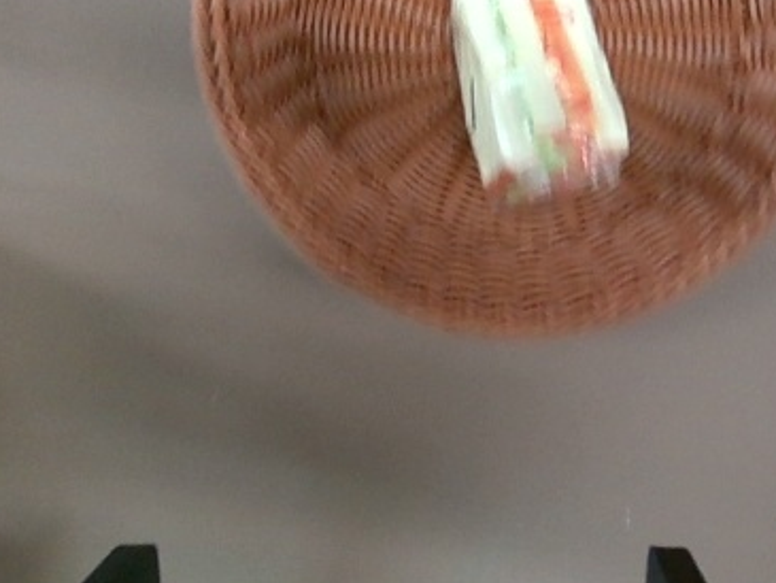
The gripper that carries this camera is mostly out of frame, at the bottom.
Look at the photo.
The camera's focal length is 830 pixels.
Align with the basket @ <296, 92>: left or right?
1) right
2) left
2
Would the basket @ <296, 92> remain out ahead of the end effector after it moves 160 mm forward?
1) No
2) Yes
2
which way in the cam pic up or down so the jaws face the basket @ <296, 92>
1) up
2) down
1
